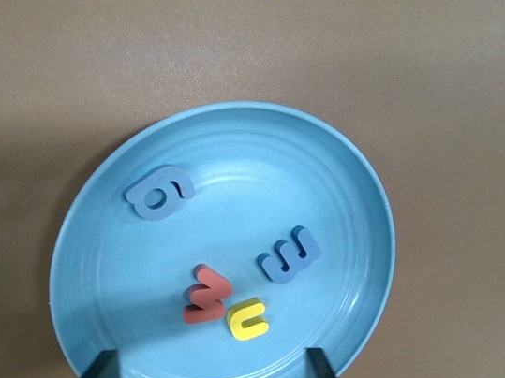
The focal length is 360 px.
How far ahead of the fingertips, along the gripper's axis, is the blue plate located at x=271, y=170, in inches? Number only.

2

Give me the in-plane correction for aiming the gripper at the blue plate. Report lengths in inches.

right 1 and up 3

